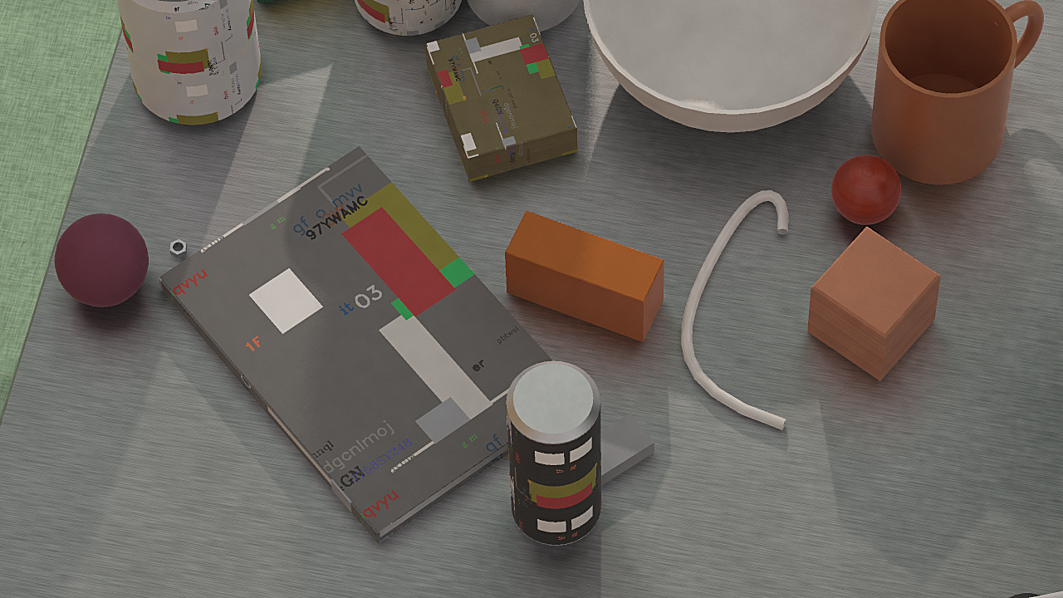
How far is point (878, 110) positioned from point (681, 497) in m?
0.278

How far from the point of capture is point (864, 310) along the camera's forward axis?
2.354 metres

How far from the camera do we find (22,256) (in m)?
3.379

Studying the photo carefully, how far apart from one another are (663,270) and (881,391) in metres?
0.150

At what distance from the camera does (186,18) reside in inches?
93.97

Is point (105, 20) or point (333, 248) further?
point (105, 20)

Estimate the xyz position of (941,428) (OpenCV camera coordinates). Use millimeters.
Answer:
(244, 77, 2375)

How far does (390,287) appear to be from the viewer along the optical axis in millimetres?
2415

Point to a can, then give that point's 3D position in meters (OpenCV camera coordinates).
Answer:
(555, 452), at (0.013, 0.086, 2.236)

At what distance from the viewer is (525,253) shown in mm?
2385

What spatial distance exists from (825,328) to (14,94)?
49.52 inches

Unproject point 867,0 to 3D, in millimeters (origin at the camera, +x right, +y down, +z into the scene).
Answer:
(208, -185, 2464)

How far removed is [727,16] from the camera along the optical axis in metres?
2.523

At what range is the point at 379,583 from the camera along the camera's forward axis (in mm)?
2330

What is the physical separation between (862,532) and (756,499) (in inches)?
2.57

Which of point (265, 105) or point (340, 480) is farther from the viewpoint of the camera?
point (265, 105)

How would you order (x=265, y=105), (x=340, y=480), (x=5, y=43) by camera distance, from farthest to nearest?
(x=5, y=43), (x=265, y=105), (x=340, y=480)

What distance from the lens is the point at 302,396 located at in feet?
7.803

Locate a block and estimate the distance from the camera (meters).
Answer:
(585, 276), 2.376 meters
